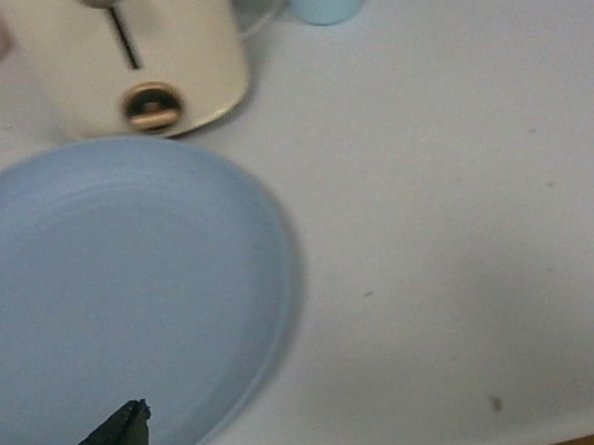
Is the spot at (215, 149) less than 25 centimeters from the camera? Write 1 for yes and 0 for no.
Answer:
0
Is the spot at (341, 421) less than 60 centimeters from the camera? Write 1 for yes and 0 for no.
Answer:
1
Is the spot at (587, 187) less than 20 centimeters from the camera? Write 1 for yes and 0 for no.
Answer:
0
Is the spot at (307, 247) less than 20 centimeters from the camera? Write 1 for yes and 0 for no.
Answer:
0
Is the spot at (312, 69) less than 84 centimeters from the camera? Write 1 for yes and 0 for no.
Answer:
1
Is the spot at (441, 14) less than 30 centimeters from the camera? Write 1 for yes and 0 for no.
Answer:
0
